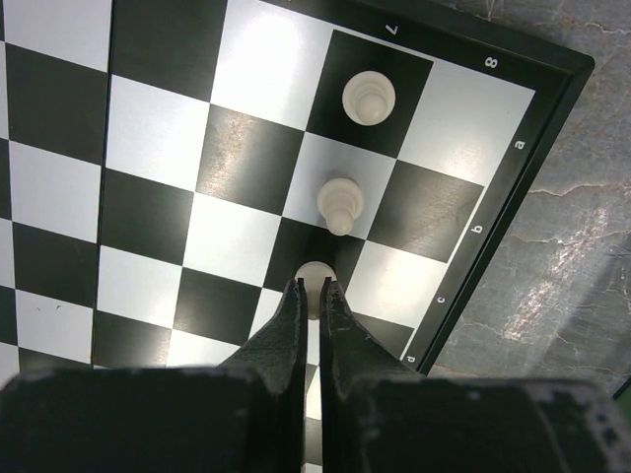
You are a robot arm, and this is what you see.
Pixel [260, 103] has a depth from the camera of 5.3 inches.
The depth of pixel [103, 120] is 5.5 inches.
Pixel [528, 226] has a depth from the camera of 6.5 inches.
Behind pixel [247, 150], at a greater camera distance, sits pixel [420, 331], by 1.1 inches.
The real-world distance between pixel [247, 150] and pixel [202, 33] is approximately 1.5 inches.
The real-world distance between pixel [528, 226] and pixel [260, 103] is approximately 4.4 inches.
